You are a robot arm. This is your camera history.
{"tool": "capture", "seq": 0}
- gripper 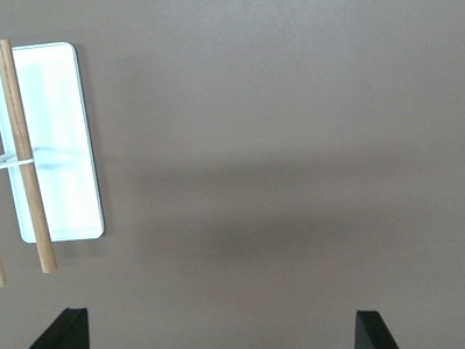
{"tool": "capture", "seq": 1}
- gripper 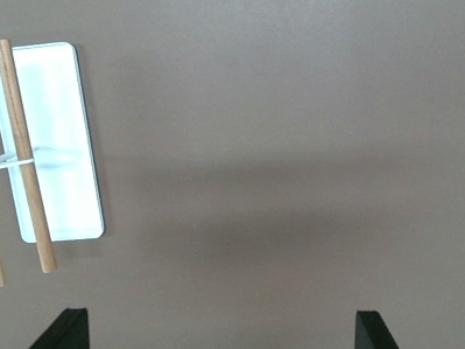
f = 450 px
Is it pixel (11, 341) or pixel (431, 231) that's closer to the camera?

pixel (431, 231)

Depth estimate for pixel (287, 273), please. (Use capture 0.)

22.9 in

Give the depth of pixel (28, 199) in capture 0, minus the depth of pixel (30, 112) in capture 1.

-3.2 in

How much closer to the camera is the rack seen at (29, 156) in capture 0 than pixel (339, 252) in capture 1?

4.3 in

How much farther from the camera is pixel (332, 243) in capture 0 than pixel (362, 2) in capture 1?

2.9 in

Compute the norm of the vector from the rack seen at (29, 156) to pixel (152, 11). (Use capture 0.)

8.2 in

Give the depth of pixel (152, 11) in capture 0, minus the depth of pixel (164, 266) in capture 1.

-3.2 in

